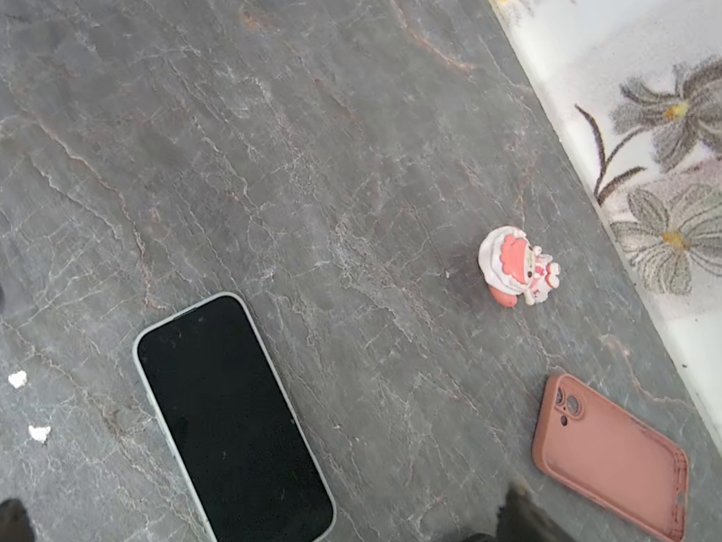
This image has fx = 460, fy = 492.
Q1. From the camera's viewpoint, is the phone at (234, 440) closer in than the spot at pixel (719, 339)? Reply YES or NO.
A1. YES.

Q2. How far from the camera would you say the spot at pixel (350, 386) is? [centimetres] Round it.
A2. The spot at pixel (350, 386) sits about 33 centimetres away.

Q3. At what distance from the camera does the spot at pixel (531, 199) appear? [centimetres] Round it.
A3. I'd estimate 46 centimetres.

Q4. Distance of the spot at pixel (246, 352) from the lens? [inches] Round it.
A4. The spot at pixel (246, 352) sits about 11 inches away.

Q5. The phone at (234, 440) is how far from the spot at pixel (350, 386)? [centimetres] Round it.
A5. Approximately 9 centimetres.

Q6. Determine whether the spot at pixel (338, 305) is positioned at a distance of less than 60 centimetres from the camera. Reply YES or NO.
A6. YES.

